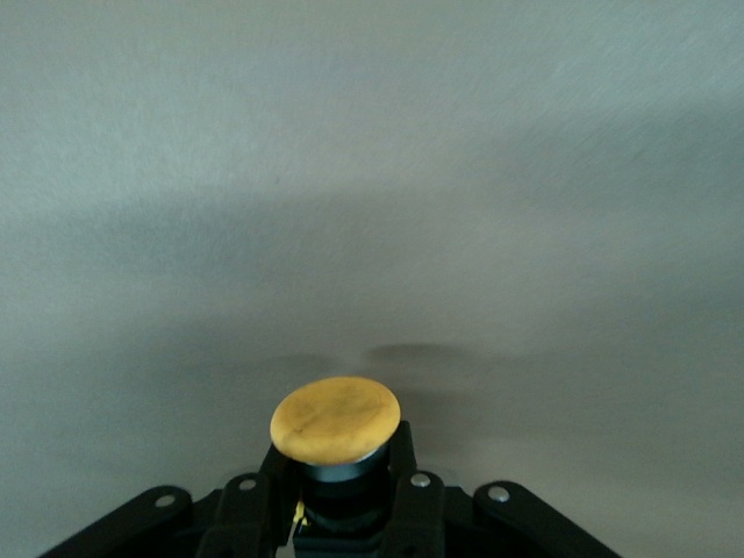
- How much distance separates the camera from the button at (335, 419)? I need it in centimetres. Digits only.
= 13.4
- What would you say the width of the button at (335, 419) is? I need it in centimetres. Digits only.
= 3.9
